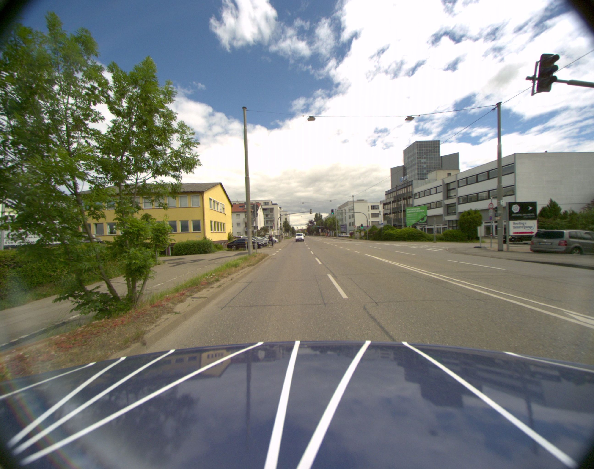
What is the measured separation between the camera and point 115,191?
3.68 meters

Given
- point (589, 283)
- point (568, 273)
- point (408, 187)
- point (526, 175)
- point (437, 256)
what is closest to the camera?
point (589, 283)

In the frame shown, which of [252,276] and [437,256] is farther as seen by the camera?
[437,256]

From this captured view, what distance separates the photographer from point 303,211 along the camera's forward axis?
1618 inches

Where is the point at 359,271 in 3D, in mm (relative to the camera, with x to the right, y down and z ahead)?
(2575, 1476, 8783)

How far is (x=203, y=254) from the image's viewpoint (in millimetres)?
24142

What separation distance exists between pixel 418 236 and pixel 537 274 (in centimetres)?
2501

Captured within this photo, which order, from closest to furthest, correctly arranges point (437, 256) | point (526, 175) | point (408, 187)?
1. point (437, 256)
2. point (526, 175)
3. point (408, 187)

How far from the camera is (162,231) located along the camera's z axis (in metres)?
4.45

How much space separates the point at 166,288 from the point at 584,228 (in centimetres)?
5003

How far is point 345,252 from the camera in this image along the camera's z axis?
668 inches

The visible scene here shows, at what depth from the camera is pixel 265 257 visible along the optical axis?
48.4ft

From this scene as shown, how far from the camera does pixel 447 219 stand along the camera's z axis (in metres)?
47.5

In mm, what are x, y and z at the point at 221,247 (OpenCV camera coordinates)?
(-11477, 1579, 31146)

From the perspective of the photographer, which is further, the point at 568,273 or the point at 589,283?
the point at 568,273

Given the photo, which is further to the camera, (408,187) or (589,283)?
(408,187)

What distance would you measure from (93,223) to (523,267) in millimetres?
14486

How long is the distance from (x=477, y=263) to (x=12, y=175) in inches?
616

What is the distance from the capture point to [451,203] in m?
47.6

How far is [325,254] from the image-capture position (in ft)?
54.5

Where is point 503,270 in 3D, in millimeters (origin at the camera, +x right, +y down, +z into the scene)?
(8594, 1396, 8743)

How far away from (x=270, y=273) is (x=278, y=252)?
37.2 feet

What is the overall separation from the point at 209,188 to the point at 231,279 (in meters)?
25.3
